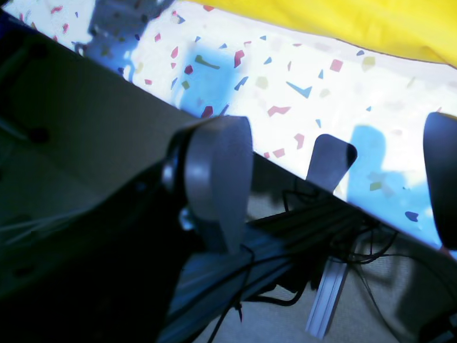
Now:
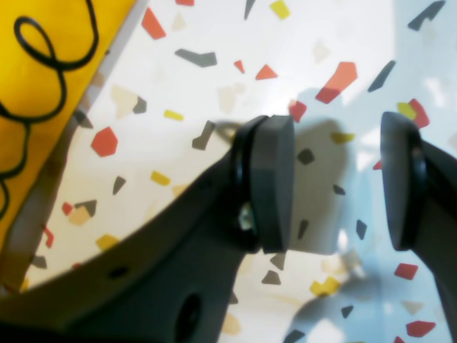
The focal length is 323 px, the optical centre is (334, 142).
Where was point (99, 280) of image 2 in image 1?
on the gripper
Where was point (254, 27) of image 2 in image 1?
out of view
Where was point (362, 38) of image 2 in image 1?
out of view
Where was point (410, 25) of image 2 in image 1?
out of view
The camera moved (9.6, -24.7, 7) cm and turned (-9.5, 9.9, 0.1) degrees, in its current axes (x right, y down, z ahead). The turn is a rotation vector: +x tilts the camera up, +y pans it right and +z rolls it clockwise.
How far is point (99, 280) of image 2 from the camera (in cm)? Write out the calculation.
In image 1: it moves with the camera, so can't triangulate
Depth ≈ 5.2 cm
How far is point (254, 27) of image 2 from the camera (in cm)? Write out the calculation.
In image 1: out of view, so can't triangulate
Depth ≈ 14.0 cm
